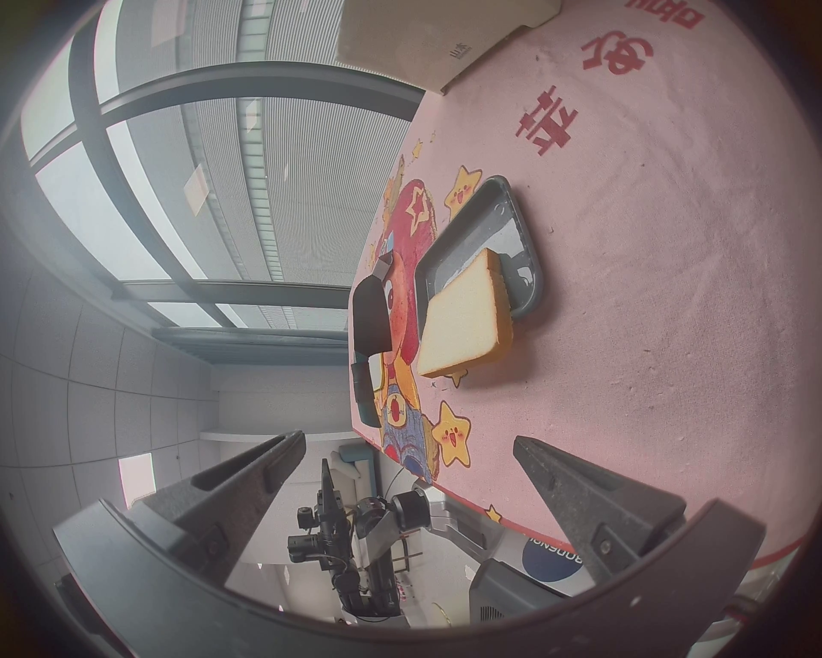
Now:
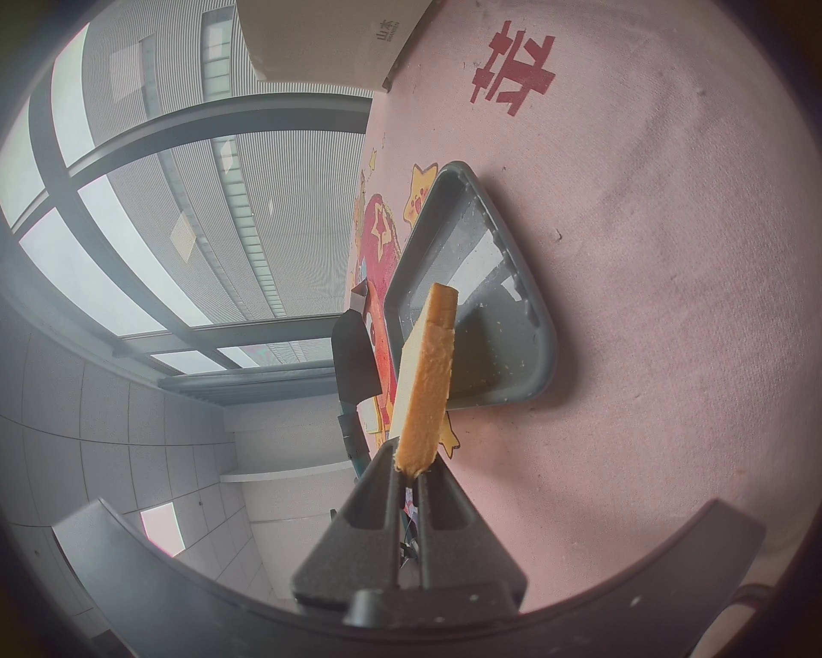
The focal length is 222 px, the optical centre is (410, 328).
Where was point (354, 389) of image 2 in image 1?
[368, 342]
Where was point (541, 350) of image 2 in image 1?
[534, 285]
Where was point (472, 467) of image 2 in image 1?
[476, 387]
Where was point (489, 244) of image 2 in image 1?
[511, 229]
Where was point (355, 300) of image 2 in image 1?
[379, 267]
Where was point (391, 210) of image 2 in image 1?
[432, 195]
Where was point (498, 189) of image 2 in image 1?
[522, 198]
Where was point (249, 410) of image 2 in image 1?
[237, 371]
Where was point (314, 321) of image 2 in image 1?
[312, 290]
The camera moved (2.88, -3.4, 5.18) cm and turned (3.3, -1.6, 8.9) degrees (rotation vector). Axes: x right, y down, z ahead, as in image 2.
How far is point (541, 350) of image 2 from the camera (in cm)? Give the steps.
In image 1: (534, 285)
Lens distortion: too large to triangulate
Estimated depth ≈ 5.9 cm
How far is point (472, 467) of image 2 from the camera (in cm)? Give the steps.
In image 1: (476, 387)
Lens distortion: too large to triangulate
Estimated depth ≈ 11.7 cm
